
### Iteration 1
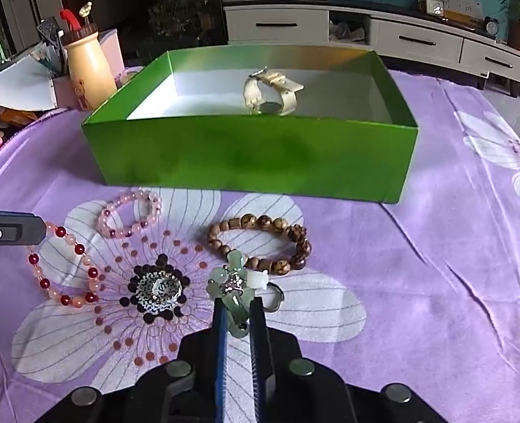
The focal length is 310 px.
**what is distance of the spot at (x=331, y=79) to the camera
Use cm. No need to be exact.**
Around 37 centimetres.


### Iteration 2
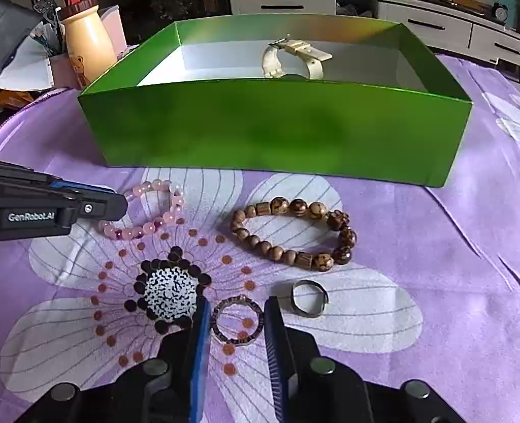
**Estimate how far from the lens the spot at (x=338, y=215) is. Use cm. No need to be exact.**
Around 19 centimetres.


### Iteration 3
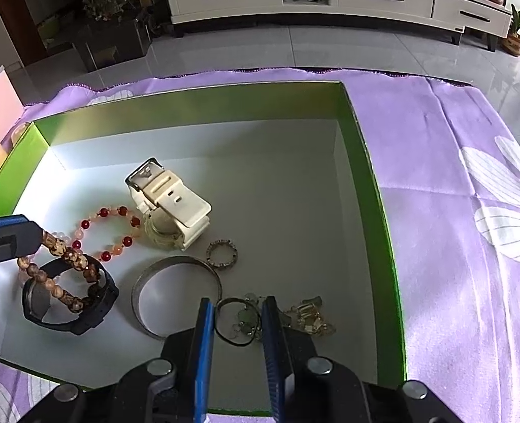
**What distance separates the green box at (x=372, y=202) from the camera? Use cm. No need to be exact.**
Around 15 centimetres.

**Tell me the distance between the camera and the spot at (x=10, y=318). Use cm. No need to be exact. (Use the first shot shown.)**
Around 18 centimetres.

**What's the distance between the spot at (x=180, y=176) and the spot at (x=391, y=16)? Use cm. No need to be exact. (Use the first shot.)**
Around 177 centimetres.

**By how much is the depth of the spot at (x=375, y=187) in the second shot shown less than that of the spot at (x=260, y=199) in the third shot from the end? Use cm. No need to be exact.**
5 centimetres.

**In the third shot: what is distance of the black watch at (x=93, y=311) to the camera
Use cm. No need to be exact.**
Around 18 centimetres.

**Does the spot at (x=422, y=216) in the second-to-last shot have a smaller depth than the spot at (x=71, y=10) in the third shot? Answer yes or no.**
Yes.

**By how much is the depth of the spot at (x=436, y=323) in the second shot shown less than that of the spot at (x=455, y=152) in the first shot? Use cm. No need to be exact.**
16 centimetres.

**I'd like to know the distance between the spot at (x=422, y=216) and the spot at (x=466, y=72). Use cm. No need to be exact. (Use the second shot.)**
Around 36 centimetres.

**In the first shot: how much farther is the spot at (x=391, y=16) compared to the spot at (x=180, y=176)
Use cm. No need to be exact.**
Around 114 centimetres.

